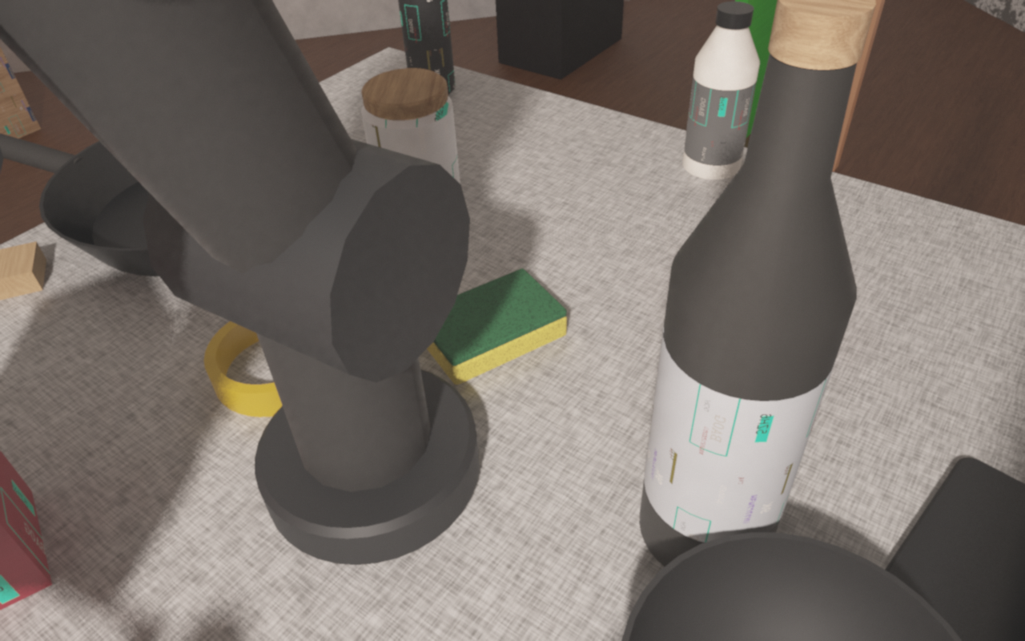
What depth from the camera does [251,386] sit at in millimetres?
512

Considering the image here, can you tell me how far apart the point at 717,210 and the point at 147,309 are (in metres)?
0.49

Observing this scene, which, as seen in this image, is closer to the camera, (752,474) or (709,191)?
(752,474)

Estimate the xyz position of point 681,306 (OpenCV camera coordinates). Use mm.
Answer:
(70, -6, 318)

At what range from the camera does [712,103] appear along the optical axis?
2.225 feet

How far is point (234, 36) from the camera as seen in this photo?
0.790 feet

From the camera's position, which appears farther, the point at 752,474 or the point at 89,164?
the point at 89,164

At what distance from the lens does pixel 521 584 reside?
42.4 cm

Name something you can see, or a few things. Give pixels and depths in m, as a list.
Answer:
- bottle [757, 300]: 0.293 m

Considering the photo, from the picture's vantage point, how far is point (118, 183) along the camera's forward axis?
741 millimetres

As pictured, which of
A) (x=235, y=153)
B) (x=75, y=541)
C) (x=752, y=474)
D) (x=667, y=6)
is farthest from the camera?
(x=667, y=6)

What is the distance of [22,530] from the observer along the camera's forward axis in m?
0.42

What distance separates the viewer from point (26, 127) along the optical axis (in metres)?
2.73

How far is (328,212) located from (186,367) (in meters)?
0.32

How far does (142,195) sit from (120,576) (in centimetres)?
42.1

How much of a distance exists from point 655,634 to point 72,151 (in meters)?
2.88

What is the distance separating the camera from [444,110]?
2.124 ft

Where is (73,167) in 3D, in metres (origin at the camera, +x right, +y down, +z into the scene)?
(-0.407, -0.141, 0.708)
